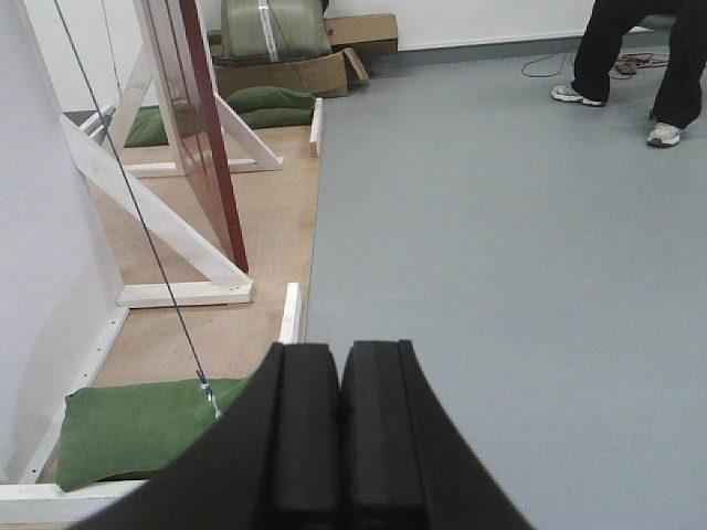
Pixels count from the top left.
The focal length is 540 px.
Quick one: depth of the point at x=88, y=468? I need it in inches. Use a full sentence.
The range from the camera to the point at x=88, y=468 is 39.7 in.
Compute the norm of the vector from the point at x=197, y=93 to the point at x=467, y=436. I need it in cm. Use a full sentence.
From the point at x=197, y=93 to the point at x=467, y=436 it is 108.8 cm.
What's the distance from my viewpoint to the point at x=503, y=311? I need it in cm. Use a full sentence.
The point at x=503, y=311 has a depth from the camera of 152.0 cm.
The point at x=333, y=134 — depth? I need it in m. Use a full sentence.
Along the camera's viewing axis, the point at x=333, y=134 is 2.812 m out.
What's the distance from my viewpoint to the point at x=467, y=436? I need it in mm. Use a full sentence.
Measured from the camera, the point at x=467, y=436 is 1181 mm away.
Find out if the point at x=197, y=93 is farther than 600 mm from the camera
Yep
